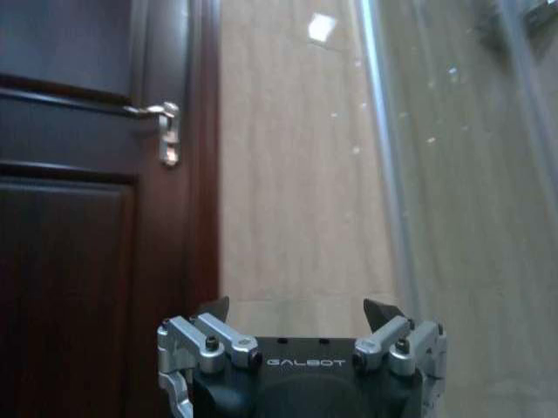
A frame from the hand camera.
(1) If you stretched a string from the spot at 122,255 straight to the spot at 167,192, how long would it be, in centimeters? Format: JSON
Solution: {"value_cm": 15.6}
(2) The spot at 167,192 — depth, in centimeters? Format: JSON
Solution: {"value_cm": 72.7}
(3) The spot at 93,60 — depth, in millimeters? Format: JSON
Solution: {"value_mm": 739}
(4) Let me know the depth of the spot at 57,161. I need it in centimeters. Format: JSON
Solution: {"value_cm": 65.6}
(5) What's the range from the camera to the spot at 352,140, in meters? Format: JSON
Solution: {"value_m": 0.870}
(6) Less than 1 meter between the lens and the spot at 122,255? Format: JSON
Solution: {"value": true}
